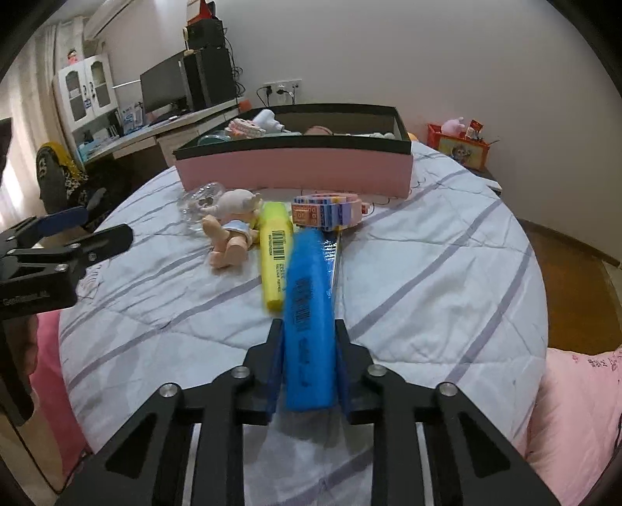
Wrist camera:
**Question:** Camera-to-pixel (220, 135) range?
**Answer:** 10.7 inches

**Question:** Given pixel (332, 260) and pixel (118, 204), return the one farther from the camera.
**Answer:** pixel (118, 204)

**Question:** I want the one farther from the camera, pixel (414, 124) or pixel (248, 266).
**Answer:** pixel (414, 124)

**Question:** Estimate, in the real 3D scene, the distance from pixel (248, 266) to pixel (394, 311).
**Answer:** 4.1 inches

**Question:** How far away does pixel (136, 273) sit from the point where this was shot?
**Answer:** 6.9 inches

